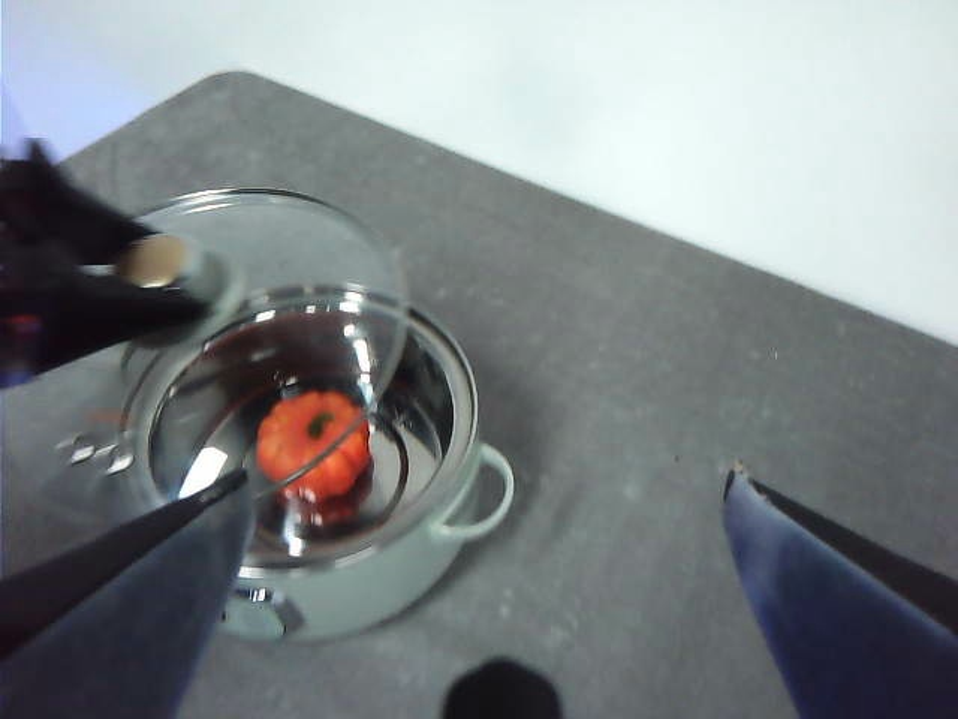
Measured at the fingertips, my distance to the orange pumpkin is 37.4 cm.
